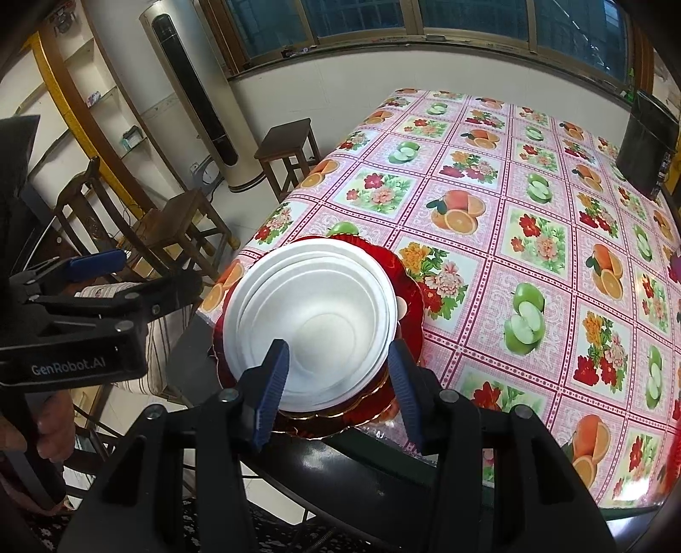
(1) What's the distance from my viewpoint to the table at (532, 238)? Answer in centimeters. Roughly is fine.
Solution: 26 centimeters
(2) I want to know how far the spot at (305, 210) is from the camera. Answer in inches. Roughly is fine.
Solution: 14 inches
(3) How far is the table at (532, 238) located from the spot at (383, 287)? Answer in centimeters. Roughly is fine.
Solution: 23 centimeters
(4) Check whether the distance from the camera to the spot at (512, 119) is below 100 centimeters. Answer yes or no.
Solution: yes
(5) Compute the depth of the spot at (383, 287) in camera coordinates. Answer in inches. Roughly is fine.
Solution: 8 inches
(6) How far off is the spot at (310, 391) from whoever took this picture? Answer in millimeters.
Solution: 188 millimeters
